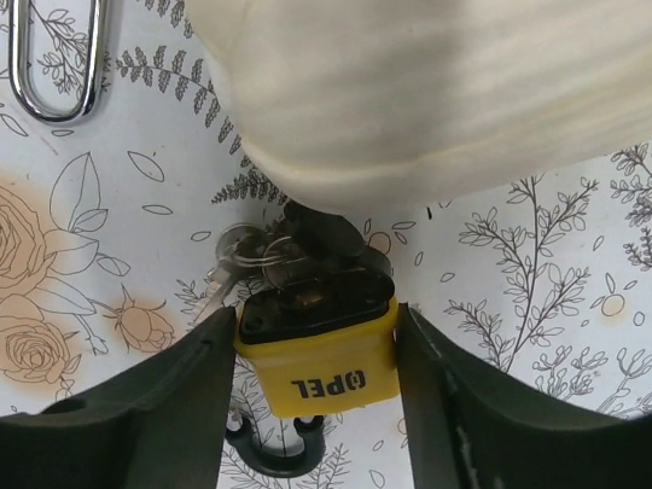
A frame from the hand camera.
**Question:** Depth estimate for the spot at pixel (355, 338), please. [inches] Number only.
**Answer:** 5.3

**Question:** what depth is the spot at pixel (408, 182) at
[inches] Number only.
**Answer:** 3.2

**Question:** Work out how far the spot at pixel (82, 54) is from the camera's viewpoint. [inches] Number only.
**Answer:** 5.0

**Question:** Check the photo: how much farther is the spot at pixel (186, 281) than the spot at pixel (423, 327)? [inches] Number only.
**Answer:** 1.3

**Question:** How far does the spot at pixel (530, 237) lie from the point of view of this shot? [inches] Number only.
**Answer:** 6.3

